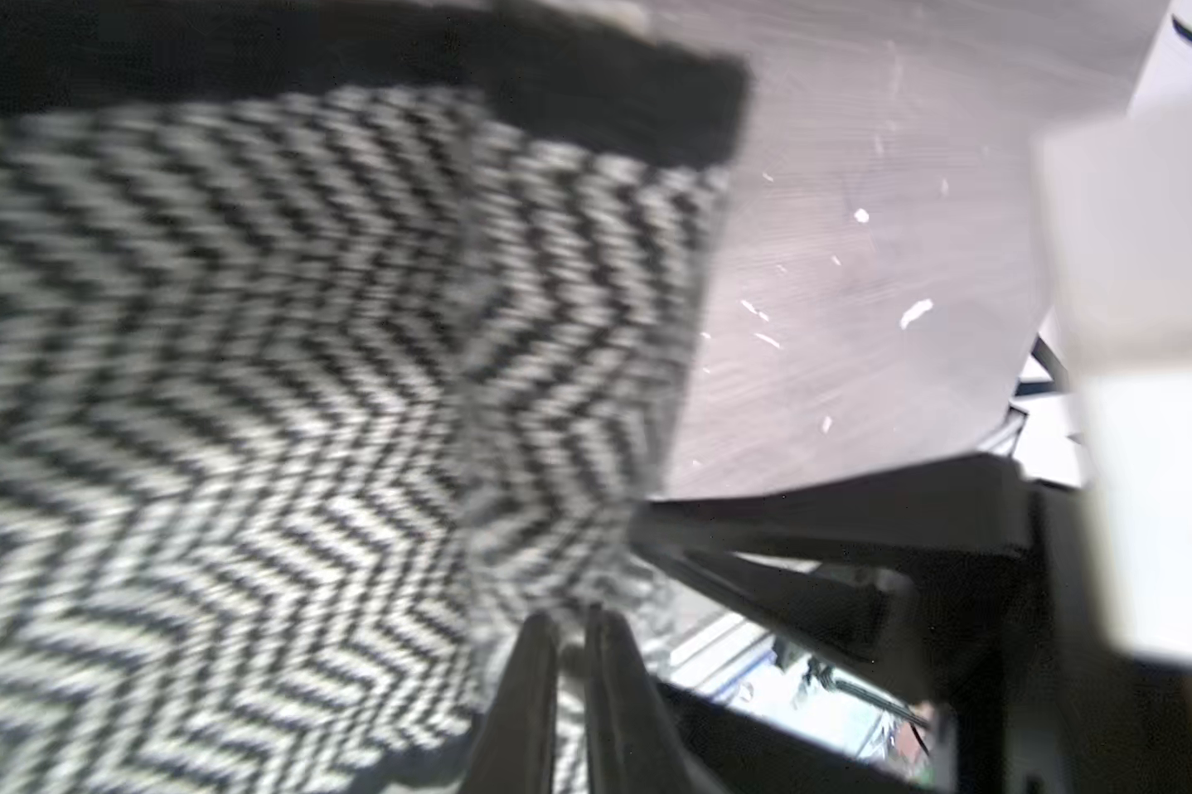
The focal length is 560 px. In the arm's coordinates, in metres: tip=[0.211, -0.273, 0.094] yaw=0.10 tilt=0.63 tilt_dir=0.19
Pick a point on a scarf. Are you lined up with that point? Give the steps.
Scarf: pixel (186, 371)
Where the gripper would land if it went straight down: (416, 465)
Gap right in the picture: about -0.041 m
Gap up in the picture: about 0.037 m
Picture right, in the arm's axes = (cos(yaw), sin(yaw)) = (cos(0.10), sin(0.10)) = (0.995, 0.100)
Picture up, in the arm's axes = (-sin(yaw), cos(yaw)) = (-0.100, 0.995)
Move = gap right * picture right + gap up * picture up = -0.041 * (0.995, 0.100) + 0.037 * (-0.100, 0.995) = (-0.044, 0.033) m
New position = tip + move = (0.211, -0.273) + (-0.044, 0.033) = (0.167, -0.240) m
Length of the move = sqrt((-0.044)^2 + 0.033^2) = 0.055 m
Lined up (within 0.02 m)? 0.055 >= 0.02, so no
